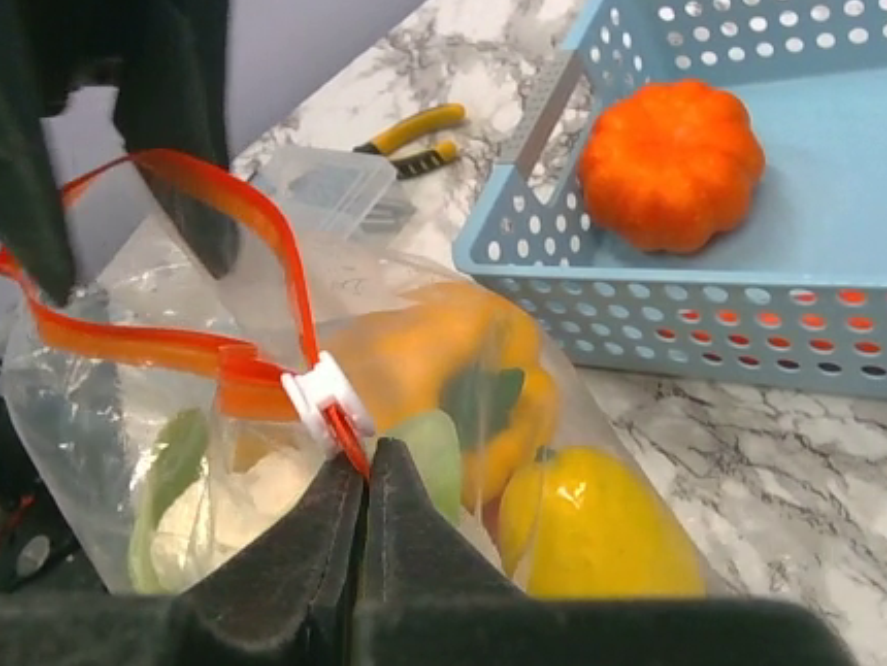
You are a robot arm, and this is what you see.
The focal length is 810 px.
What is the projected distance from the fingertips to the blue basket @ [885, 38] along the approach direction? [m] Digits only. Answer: 0.281
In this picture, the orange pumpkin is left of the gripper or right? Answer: right
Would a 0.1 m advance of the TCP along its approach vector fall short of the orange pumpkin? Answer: yes
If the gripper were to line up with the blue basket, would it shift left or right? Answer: right
